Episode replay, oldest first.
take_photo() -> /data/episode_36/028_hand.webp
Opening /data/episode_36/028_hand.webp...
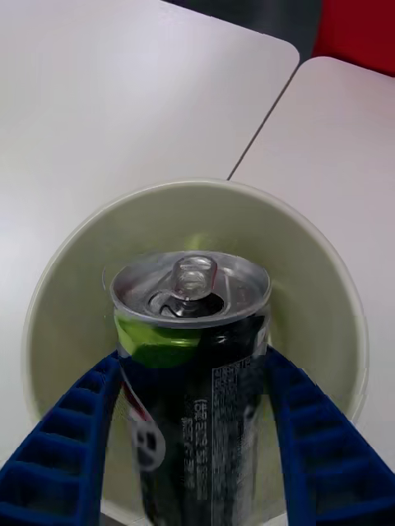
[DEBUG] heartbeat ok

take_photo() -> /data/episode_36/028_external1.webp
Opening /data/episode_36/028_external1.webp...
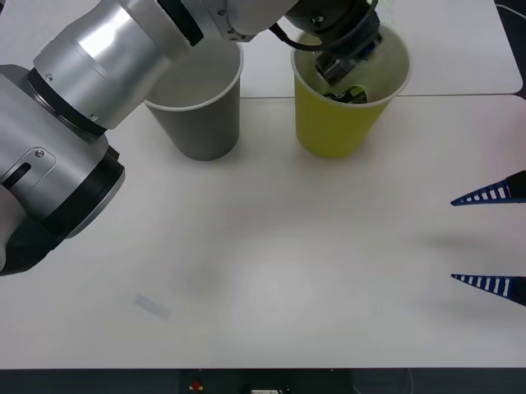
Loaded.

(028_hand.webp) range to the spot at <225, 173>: 0.476 m.
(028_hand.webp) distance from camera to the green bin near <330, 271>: 0.199 m.
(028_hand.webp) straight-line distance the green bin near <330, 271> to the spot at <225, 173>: 0.313 m.
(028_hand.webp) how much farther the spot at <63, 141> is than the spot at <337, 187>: 0.074 m.
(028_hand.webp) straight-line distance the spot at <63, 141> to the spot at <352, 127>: 0.449 m.
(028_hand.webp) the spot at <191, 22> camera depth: 0.574 m.
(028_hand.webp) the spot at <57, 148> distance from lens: 0.522 m.
